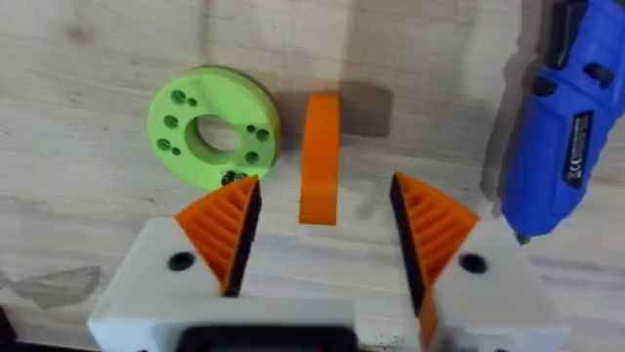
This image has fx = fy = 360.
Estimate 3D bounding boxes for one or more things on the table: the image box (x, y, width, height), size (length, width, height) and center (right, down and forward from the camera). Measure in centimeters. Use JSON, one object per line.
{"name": "orange plastic block", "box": [299, 94, 41, 131], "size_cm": [4.1, 1.9, 8.9], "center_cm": [0.6, -1.7, 21.0]}
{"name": "green plastic ring", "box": [147, 67, 133, 123], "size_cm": [8.8, 7.8, 2.1], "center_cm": [-6.6, -3.4, 24.5]}

